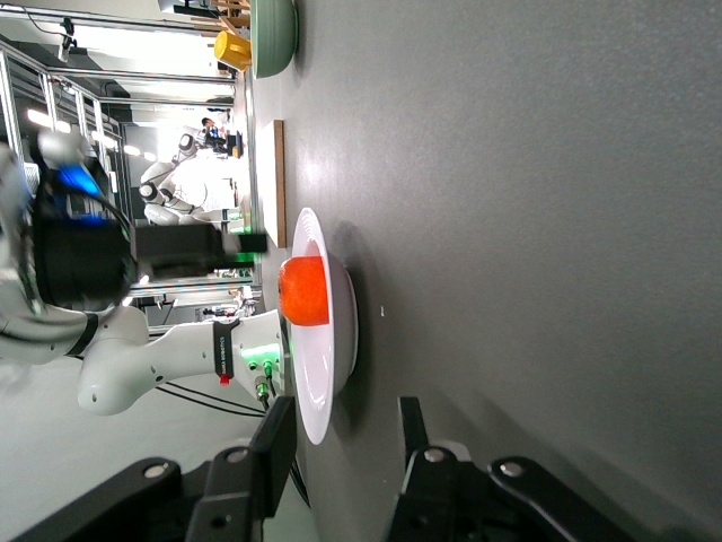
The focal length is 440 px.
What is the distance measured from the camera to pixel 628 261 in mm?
120

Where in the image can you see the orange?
[305,290]

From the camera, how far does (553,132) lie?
0.144 meters

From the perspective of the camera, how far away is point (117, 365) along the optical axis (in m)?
0.809

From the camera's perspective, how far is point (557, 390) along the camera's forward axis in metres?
0.150

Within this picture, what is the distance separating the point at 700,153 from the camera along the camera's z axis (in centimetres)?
10.0

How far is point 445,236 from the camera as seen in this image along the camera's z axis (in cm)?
22.2

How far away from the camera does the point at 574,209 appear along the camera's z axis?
138 millimetres

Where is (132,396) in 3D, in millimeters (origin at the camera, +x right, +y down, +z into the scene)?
(-452, 242, 844)

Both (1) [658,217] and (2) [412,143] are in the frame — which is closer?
(1) [658,217]

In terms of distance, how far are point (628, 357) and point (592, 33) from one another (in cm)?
9.4

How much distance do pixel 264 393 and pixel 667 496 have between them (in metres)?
0.848

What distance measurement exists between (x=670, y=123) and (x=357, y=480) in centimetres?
40.1

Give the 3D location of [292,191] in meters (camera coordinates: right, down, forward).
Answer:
(-0.116, -0.132, 0.709)

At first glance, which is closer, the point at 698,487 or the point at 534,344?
the point at 698,487

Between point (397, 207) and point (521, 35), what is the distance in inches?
5.38

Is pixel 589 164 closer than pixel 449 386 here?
Yes

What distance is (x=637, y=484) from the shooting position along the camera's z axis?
121 mm
